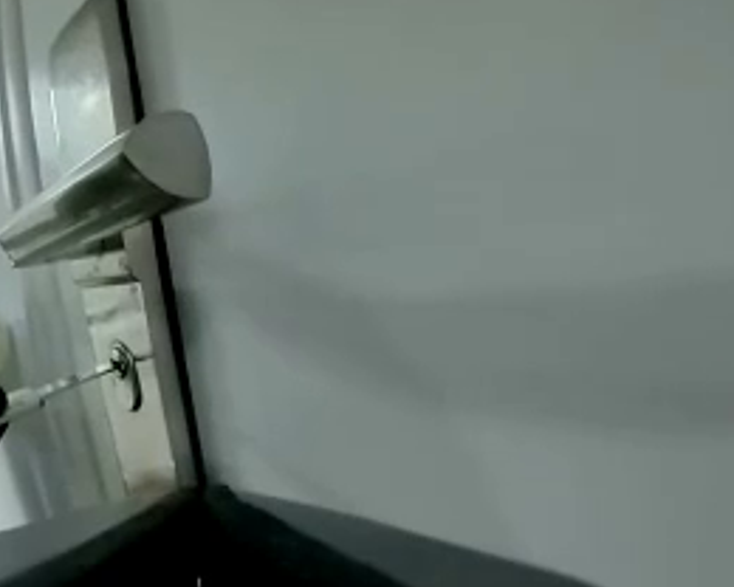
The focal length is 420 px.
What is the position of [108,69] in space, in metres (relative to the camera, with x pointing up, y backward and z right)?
(0.105, -0.153, -0.110)

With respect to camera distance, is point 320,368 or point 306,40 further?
point 320,368

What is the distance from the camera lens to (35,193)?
25.1 centimetres

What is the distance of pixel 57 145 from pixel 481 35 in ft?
0.700

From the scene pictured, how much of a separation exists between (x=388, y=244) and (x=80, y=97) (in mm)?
171

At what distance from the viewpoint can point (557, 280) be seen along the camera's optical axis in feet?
0.354

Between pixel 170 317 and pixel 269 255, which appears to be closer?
pixel 269 255

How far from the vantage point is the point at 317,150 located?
5.12 inches

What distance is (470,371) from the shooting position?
0.123 m

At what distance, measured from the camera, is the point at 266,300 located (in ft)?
0.502

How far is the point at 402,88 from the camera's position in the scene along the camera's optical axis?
114 millimetres

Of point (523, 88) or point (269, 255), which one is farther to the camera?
point (269, 255)

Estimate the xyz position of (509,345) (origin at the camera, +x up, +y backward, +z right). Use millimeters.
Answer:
(-13, -117, 37)

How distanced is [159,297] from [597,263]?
165 millimetres

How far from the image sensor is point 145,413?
19.1 centimetres

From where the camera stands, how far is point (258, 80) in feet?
0.438

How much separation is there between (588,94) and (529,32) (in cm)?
2.0
